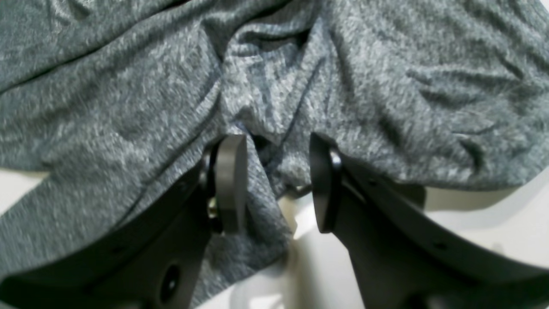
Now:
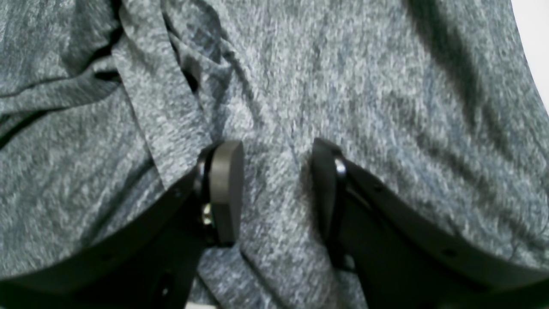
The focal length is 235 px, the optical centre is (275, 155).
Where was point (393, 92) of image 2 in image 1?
out of view
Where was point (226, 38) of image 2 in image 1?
out of view
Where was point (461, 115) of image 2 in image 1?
out of view
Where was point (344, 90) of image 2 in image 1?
out of view
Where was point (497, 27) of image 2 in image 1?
out of view
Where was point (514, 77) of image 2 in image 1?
out of view
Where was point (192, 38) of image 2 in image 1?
out of view
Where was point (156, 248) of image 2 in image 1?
on the gripper
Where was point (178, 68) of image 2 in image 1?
out of view
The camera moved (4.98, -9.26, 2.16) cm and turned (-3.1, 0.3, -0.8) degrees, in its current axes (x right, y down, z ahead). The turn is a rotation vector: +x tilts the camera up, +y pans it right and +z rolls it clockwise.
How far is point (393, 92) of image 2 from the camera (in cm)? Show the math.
In image 1: out of view, so can't triangulate
Estimated depth ≈ 12.5 cm
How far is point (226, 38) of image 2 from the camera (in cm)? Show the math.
In image 1: out of view, so can't triangulate
Estimated depth ≈ 14.7 cm
